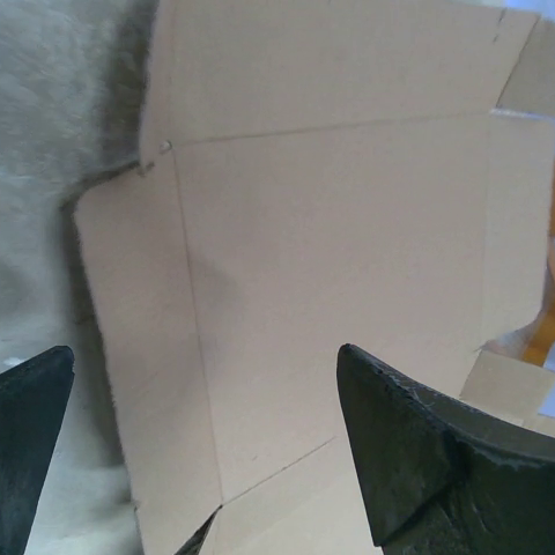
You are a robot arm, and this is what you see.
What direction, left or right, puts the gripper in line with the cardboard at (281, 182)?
Hmm, right.
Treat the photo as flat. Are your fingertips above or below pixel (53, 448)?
The fingertips appear above pixel (53, 448) in the photo.
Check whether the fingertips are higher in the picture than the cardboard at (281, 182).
No.
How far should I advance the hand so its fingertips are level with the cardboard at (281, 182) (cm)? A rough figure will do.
Roughly 11cm ahead of the tips.
